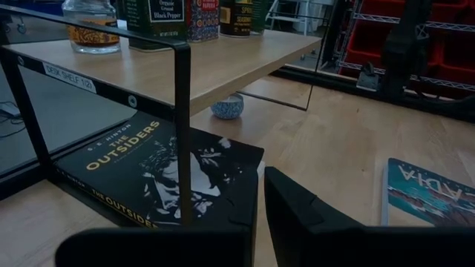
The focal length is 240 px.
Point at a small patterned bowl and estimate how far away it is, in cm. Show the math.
Location: (226, 108)
Edges: (216, 115), (243, 101)
Size in pixels = sqrt((243 - 216)**2 + (115 - 101)**2) = 30 px
Actual size ~ 5.7 cm
Depth = focal length * actual size / size in pixels = 240 * 5.7 / 30 = 45.6 cm
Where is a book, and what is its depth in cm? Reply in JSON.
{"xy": [122, 167], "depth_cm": 27.4}
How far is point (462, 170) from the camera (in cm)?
36.8
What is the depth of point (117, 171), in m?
0.267
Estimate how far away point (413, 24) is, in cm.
51.7
